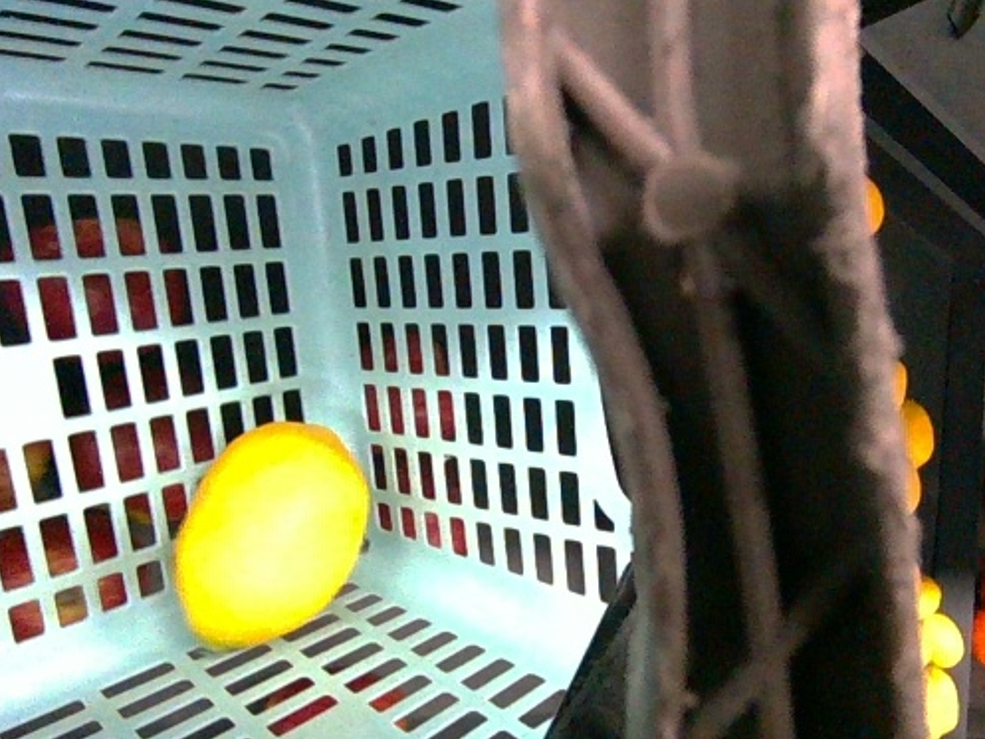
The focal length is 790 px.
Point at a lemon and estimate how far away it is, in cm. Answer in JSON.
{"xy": [272, 533], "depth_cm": 28.5}
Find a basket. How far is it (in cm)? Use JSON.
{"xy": [82, 90], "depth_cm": 26.1}
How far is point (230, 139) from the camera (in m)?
0.299
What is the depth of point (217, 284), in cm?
30.6
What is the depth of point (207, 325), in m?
0.299
